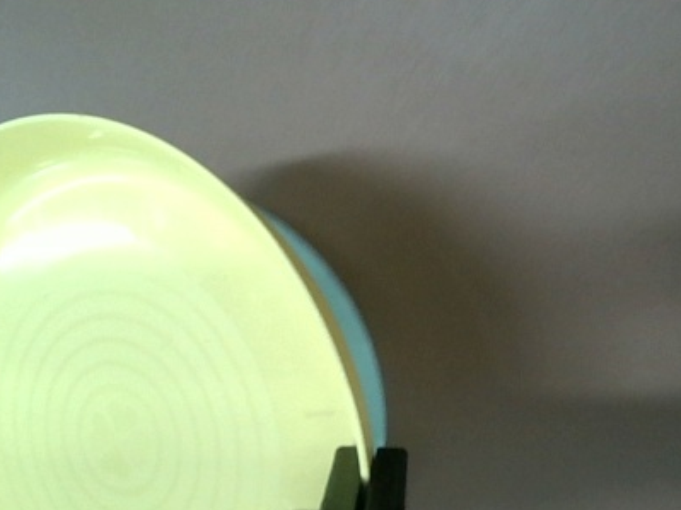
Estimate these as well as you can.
The depth of the point at (265, 253) is 17.9 centimeters.
From the point at (104, 200) to the point at (593, 166) it is 15.4 centimeters.
The distance of the point at (577, 74) from the point at (265, 253) is about 11.9 centimeters.
